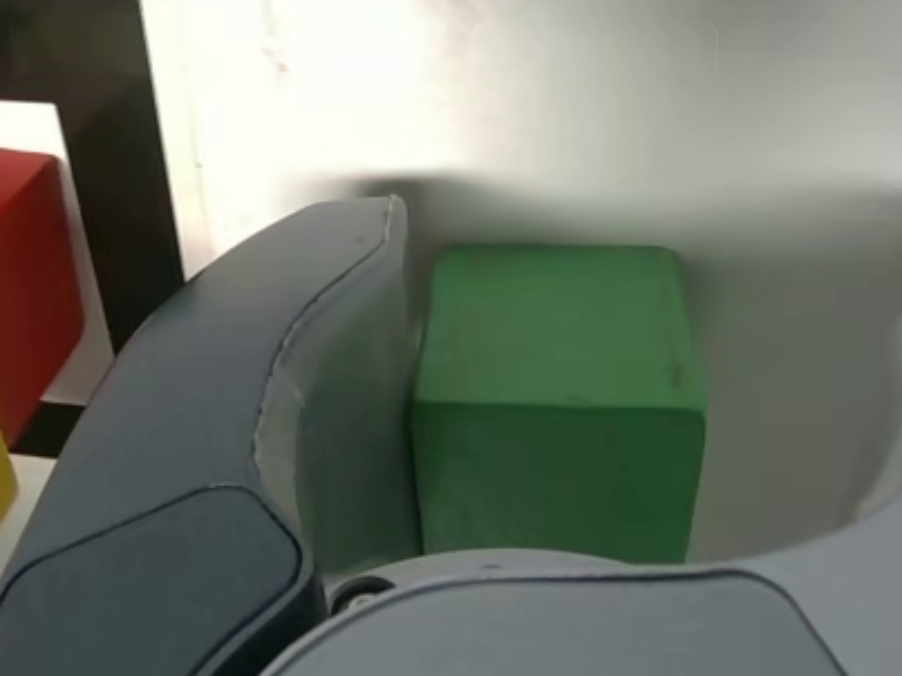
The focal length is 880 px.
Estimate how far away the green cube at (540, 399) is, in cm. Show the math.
True size ≈ 3.8 cm
Endpoints: (414, 393), (703, 407)
Size in the image = √((703 - 414)² + (407 - 393)²) = 289 px
Depth = focal length × true size / size in the image = 880 × 3.8 / 289 = 11.6 cm
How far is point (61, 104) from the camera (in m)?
0.146
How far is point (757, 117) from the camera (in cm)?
13.1
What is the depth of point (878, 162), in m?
0.132
